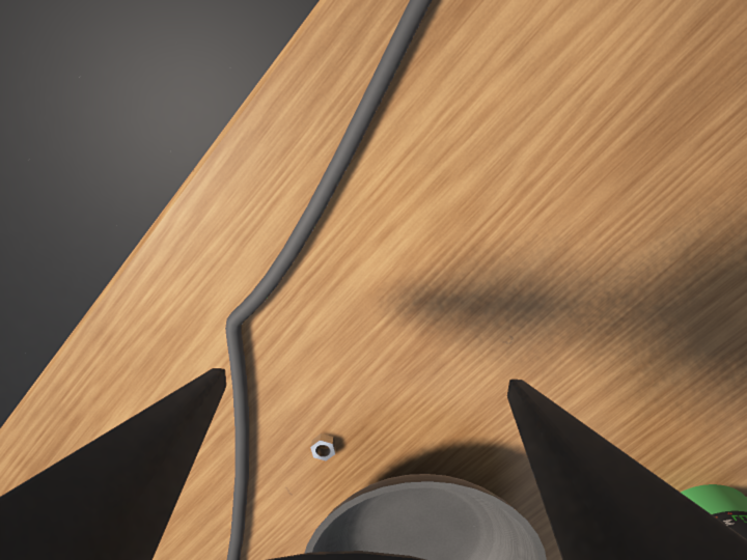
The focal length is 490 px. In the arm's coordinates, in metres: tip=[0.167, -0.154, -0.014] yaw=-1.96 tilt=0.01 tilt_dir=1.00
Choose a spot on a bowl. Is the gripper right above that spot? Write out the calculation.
Bowl: pixel (429, 522)
Going straight down, the gripper lands at: (371, 302)
Gap right in the image ≈ 0.030 m
Gap up in the image ≈ -0.108 m
Image right, in the arm's axes = (cos(yaw), sin(yaw)) = (cos(-1.96), sin(-1.96)) = (-0.379, -0.925)
Image up, in the arm's axes = (-sin(yaw), cos(yaw)) = (0.925, -0.379)
Move = gap right · image right + gap up · image up = 0.030 · (-0.379, -0.925) + (-0.108) · (0.925, -0.379) = (-0.111, 0.013) m
Goal = tip + move = (0.167, -0.154) + (-0.111, 0.013) = (0.056, -0.141) m
Length of the move = √((-0.111)² + 0.013²) = 0.112 m
Lined up (within 0.02 m)? 0.112 ≥ 0.02, so no
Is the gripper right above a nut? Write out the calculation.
Nut: pixel (323, 452)
Going straight down, the gripper lands at: (371, 302)
Gap right in the image ≈ -0.018 m
Gap up in the image ≈ -0.071 m
Image right, in the arm's axes = (cos(yaw), sin(yaw)) = (cos(-1.96), sin(-1.96)) = (-0.379, -0.925)
Image up, in the arm's axes = (-sin(yaw), cos(yaw)) = (0.925, -0.379)
Move = gap right · image right + gap up · image up = -0.018 · (-0.379, -0.925) + (-0.071) · (0.925, -0.379) = (-0.059, 0.044) m
Goal = tip + move = (0.167, -0.154) + (-0.059, 0.044) = (0.108, -0.110) m
Length of the move = √((-0.059)² + 0.044²) = 0.074 m
Lined up (within 0.02 m)? 0.074 ≥ 0.02, so no
